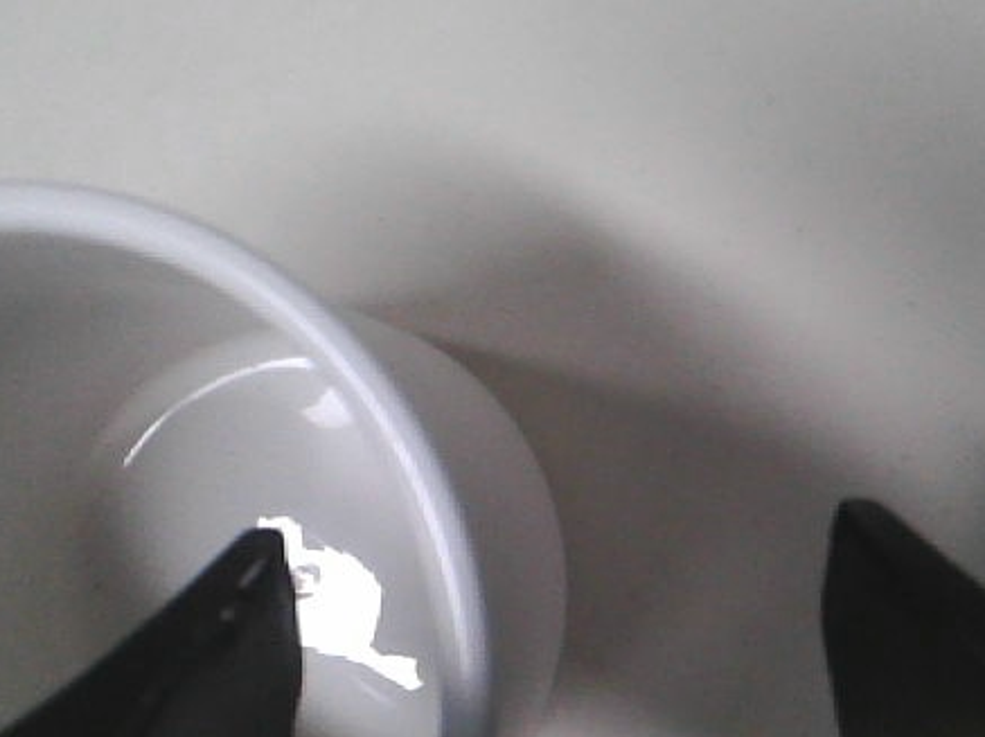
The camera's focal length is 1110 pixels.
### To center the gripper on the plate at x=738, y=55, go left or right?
The answer is right.

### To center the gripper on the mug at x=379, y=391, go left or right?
The answer is left.

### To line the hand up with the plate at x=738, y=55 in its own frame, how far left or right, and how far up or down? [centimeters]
Shift 2.7 centimeters to the right and 4.4 centimeters up.

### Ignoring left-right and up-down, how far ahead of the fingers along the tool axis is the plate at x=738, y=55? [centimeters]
The plate at x=738, y=55: 8.7 centimeters.

